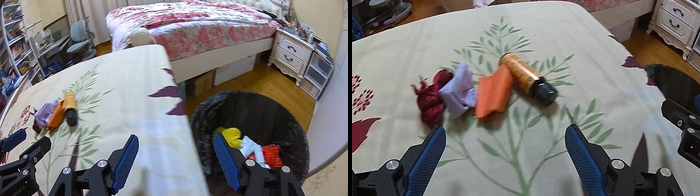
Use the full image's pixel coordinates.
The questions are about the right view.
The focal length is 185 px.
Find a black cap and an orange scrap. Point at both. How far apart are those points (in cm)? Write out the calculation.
Black cap: at (544, 92), depth ≈ 16.7 cm
Orange scrap: at (492, 96), depth ≈ 16.6 cm
Offset across the image ≈ 4.7 cm
Depth offset = 16.7 - 16.6 = 0.1 cm
Total distance = √(offset across the image² + depth offset²) = √(4.7² + 0.1²) = 4.7 cm
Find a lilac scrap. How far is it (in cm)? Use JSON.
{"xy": [458, 93], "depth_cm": 15.9}
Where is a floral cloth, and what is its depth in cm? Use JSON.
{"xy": [386, 54], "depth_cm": 26.4}
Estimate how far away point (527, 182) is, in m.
0.125
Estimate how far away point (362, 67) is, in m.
0.245
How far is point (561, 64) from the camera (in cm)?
21.8
